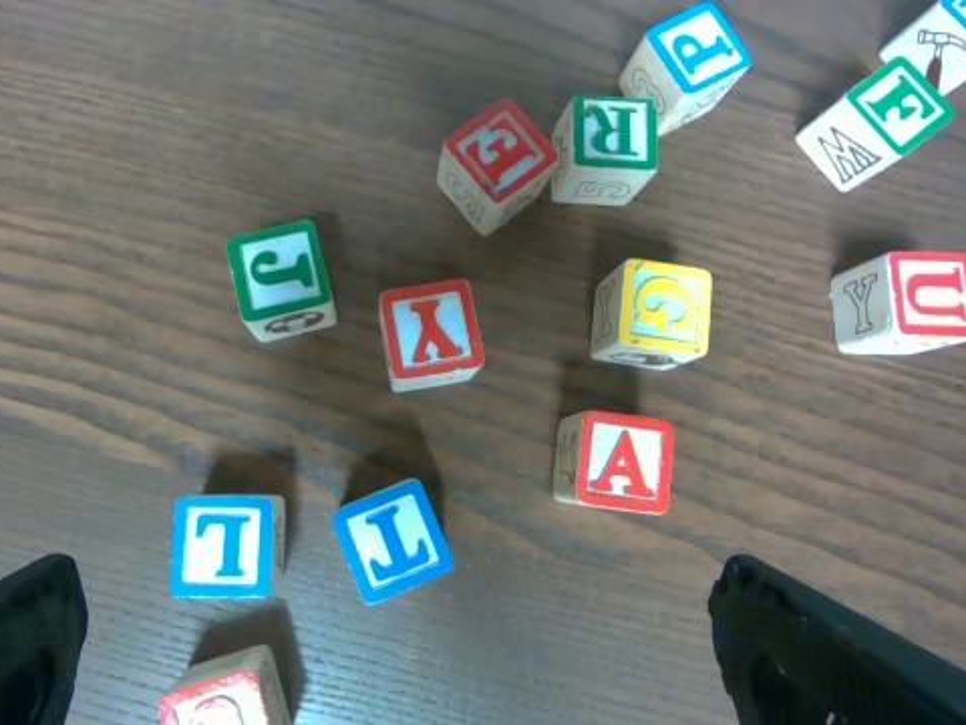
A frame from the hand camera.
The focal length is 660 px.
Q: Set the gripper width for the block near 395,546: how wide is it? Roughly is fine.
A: Around 3 cm
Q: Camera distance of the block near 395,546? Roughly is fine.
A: Around 20 cm
